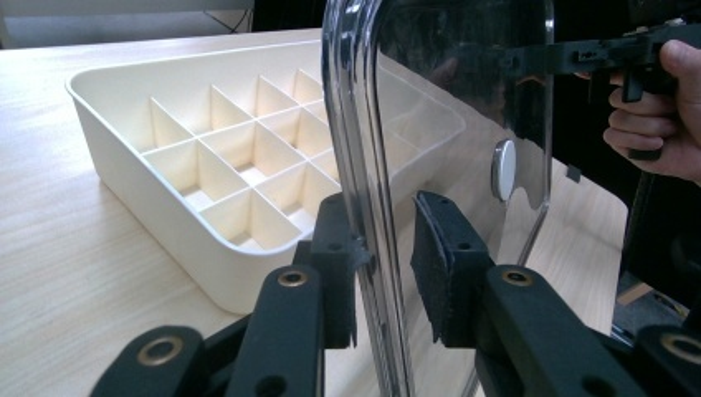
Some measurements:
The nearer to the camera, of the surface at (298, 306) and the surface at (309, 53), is the surface at (298, 306).
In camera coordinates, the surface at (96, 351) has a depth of 19.5 cm.
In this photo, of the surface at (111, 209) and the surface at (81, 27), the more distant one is the surface at (81, 27).
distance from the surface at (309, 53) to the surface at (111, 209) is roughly 26.6 cm
